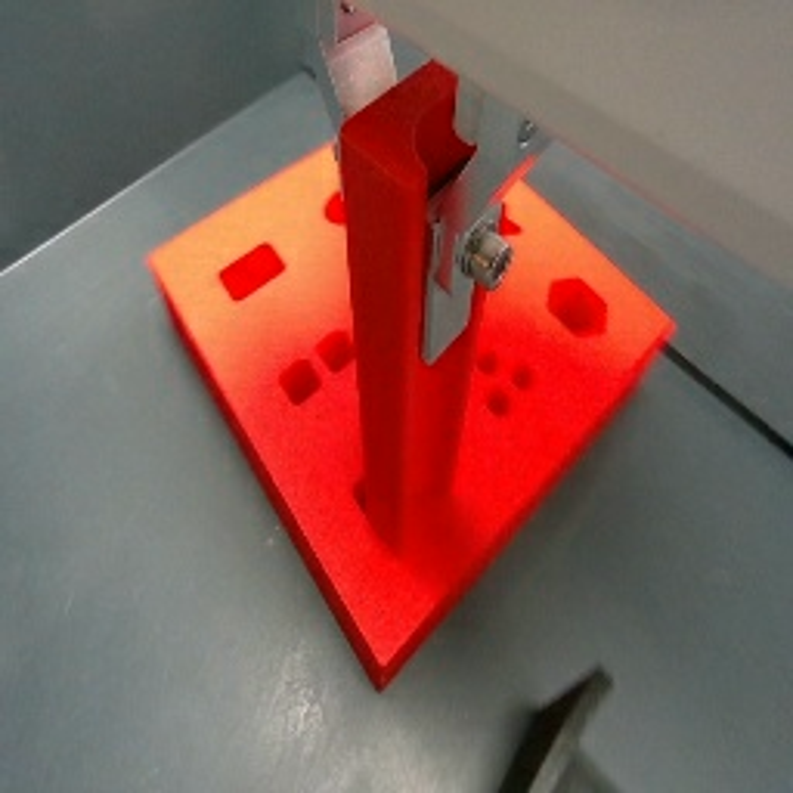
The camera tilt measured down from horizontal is 56 degrees.
